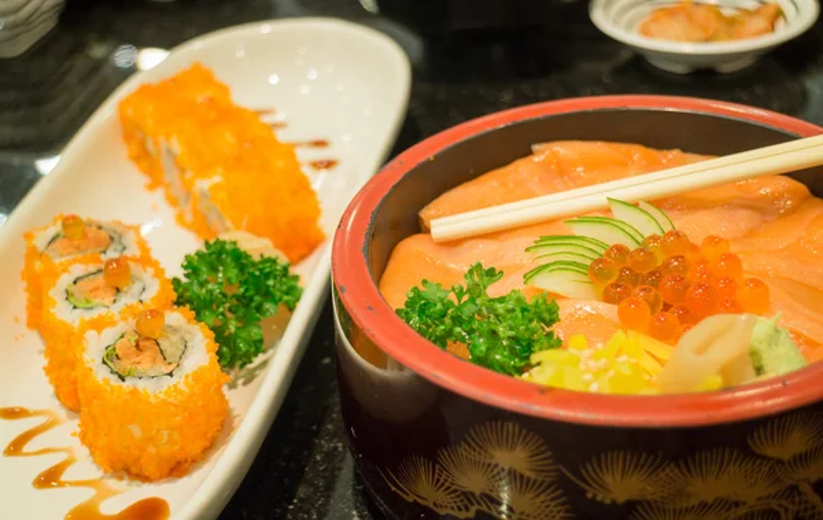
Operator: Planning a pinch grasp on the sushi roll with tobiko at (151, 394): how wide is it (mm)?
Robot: About 43 mm.
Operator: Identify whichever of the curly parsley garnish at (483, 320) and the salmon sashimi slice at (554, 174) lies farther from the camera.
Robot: The salmon sashimi slice.
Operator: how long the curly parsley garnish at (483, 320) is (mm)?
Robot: About 38 mm.
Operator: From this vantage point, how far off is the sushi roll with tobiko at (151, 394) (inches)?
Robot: About 14.3 in.
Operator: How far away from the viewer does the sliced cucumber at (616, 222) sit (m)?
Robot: About 0.339 m.
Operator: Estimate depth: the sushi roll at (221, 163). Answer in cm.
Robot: About 47.0 cm.
